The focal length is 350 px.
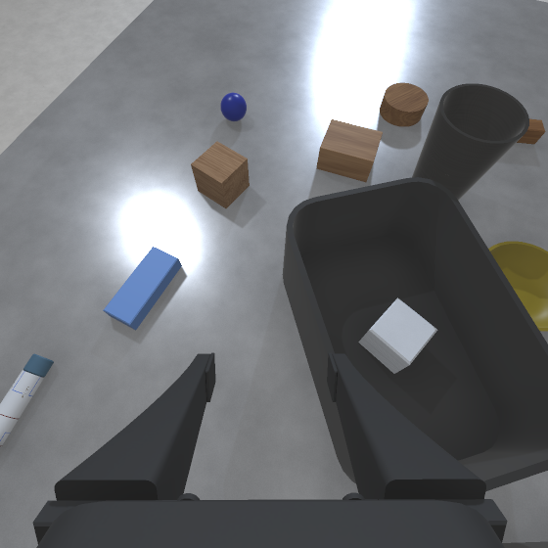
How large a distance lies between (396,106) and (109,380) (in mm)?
438

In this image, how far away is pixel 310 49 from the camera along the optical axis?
0.513m

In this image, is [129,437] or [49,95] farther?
[49,95]

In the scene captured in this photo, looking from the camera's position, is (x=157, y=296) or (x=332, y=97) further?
(x=332, y=97)

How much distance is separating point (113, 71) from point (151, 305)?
36.7 centimetres

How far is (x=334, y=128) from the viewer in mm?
393

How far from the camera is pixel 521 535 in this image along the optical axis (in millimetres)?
254

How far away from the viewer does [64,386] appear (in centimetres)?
29.6

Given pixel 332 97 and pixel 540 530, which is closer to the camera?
pixel 540 530

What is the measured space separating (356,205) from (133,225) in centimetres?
23.2

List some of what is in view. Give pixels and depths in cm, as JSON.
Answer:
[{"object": "cube", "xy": [221, 174], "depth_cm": 34.9}, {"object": "block", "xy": [397, 337], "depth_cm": 27.5}, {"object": "bin", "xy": [449, 285], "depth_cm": 31.2}, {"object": "bowl", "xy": [526, 276], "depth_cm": 34.4}, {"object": "ball", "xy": [233, 107], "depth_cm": 41.6}, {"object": "cup", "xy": [462, 151], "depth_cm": 29.6}]

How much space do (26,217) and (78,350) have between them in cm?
17.0

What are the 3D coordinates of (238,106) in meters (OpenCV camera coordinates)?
(-0.043, -0.202, 0.417)

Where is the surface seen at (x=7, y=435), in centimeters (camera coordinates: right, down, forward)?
(-21.0, 12.7, 27.2)

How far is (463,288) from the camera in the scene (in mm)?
294

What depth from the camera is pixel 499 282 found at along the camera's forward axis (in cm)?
25.3

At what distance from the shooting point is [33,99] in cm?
166.1

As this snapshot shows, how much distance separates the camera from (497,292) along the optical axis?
0.843ft
